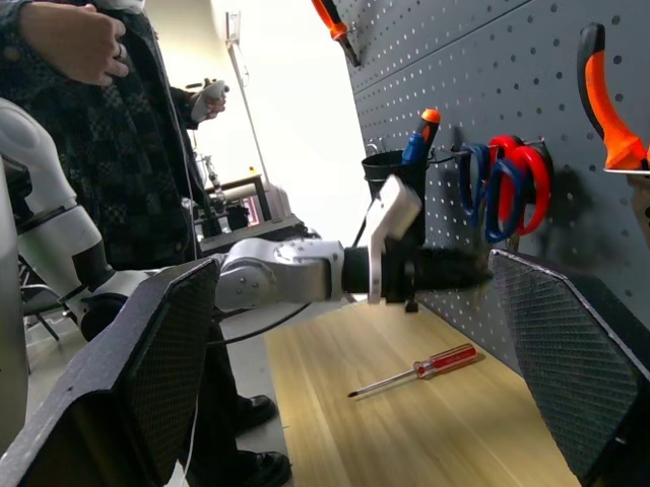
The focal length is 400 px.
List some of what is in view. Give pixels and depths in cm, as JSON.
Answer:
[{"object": "red-handled screwdriver", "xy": [417, 371], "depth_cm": 52.4}, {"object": "person", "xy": [91, 151], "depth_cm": 82.6}]

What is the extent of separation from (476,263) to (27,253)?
17.05 inches

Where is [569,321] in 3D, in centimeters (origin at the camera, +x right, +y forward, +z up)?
(4.6, 7.3, -1.4)

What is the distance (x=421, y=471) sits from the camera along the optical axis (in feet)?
1.24

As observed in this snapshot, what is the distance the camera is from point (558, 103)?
12.01 inches

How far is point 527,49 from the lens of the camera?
319 mm

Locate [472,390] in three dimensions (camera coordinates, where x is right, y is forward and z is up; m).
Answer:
(0.183, 0.472, -0.175)

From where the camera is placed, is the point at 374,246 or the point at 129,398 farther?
the point at 374,246

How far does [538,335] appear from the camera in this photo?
83 millimetres

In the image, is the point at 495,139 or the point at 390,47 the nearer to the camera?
the point at 495,139

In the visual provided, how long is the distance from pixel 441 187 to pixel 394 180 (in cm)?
18.2

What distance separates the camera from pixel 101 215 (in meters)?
0.84

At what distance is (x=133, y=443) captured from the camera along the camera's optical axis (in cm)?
6.1

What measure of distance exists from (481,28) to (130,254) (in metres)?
0.79

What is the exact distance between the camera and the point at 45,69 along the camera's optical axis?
55.2 cm

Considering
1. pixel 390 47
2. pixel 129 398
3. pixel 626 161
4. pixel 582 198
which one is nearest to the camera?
pixel 129 398

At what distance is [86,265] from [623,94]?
1.537 ft

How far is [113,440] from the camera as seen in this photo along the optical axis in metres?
0.06
